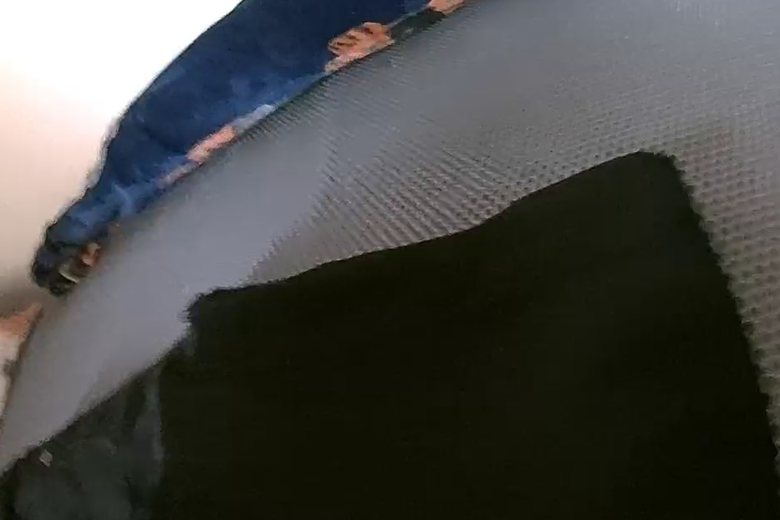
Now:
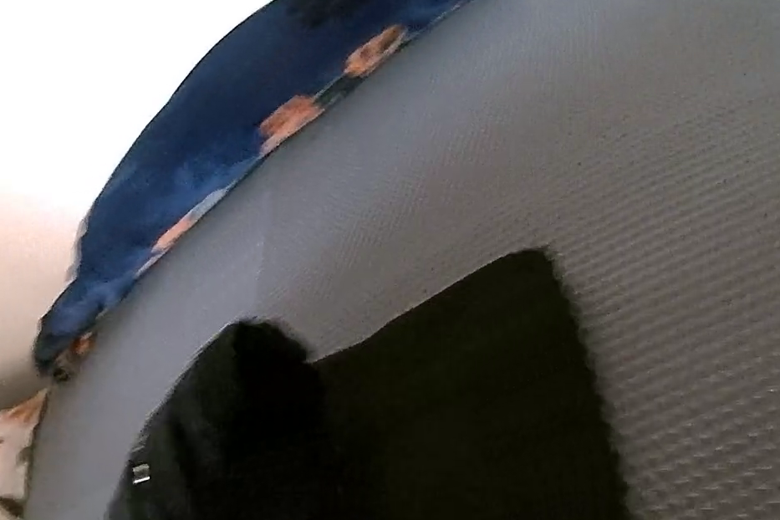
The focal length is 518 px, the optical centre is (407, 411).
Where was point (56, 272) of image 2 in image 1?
[71, 175]
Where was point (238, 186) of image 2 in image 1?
[291, 104]
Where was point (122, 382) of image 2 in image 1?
[135, 287]
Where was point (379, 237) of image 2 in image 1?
[472, 148]
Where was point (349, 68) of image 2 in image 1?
[431, 3]
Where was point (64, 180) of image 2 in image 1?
[100, 82]
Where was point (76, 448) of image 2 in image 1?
[71, 357]
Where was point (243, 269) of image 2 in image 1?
[300, 174]
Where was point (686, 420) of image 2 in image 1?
out of view
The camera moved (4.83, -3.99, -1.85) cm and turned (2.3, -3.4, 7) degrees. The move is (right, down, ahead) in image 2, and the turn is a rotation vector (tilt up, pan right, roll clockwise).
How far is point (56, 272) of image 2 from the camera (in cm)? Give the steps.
Same point in image 1: (71, 175)
Lens distortion: too large to triangulate
Depth ~ 63.2 cm
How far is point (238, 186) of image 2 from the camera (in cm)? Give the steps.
Same point in image 1: (291, 104)
Lens distortion: too large to triangulate
Depth ~ 45.1 cm
